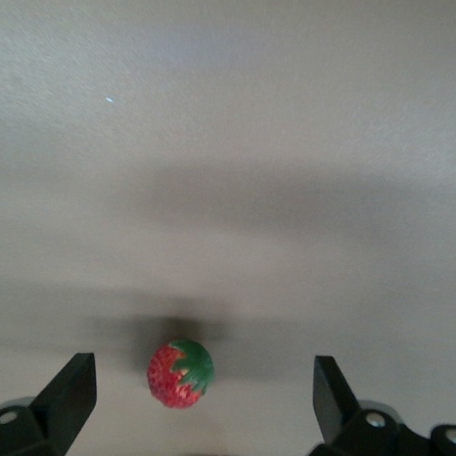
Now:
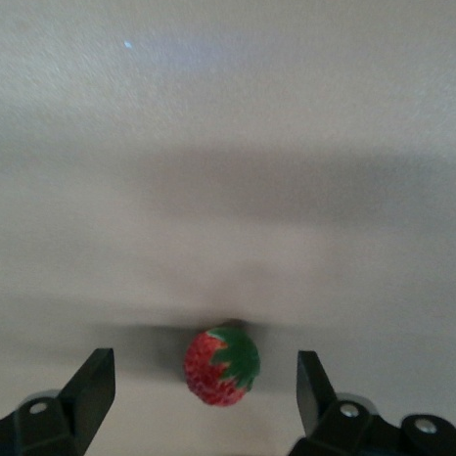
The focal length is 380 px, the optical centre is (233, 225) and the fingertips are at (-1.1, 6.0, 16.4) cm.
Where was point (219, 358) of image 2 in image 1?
[178, 366]
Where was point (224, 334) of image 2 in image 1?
[183, 345]
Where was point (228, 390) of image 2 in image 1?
[185, 394]
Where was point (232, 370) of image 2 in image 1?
[189, 377]
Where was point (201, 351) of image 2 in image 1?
[163, 361]
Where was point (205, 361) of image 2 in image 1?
[166, 369]
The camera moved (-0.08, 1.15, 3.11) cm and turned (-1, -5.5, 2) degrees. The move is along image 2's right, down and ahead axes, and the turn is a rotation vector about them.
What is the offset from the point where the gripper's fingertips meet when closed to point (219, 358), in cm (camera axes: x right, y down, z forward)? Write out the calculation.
Same point in image 1: (178, 366)
Lens distortion: small
With the camera's turn undone = (178, 366) rotated by (1, 5.5, -2) degrees = (220, 359)
Shift in x = 220 - 219 = 1 px, too small to triangulate
Depth ≈ 15.0 cm
Right of the camera = (x - centre x) * depth / focal length = (219 - 233) * 15.0 / 380 = -0.6 cm
Down from the camera = (y - centre y) * depth / focal length = (358 - 225) * 15.0 / 380 = 5.2 cm
Offset = (right, down, depth) - fingertips = (-0.6, 5.2, 15.0) - (-1.1, 6.0, 16.4) = (0.5, -0.8, -1.4) cm
Between the fingers? yes
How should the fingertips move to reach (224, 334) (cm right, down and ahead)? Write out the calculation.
Same point in image 1: (183, 345)
Lens distortion: small
With the camera's turn undone = (183, 345) rotated by (1, 5.5, -2) degrees = (224, 338)
Shift in y = 338 - 334 = 4 px, too small to triangulate
Depth ≈ 15.9 cm
Right of the camera = (x - centre x) * depth / focal length = (224 - 233) * 15.9 / 380 = -0.4 cm
Down from the camera = (y - centre y) * depth / focal length = (334 - 225) * 15.9 / 380 = 4.6 cm
Offset = (right, down, depth) - fingertips = (-0.4, 4.6, 15.9) - (-1.1, 6.0, 16.4) = (0.7, -1.4, -0.5) cm
Between the fingers? maybe
